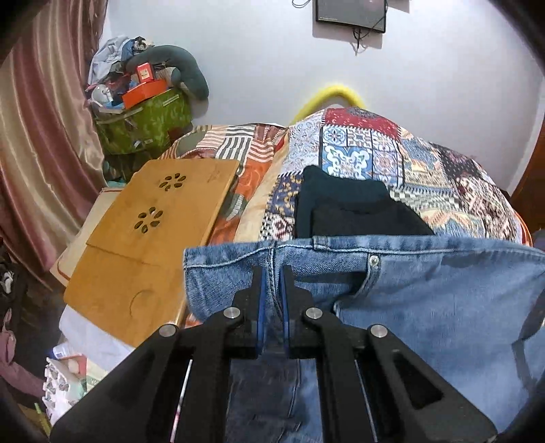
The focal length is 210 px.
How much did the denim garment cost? The photo doesn't show a price, so I can't tell what it cost.
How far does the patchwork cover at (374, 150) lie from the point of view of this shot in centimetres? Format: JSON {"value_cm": 46.4}
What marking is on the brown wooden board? Paw-print shapes
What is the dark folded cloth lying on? The patterned patchwork cover
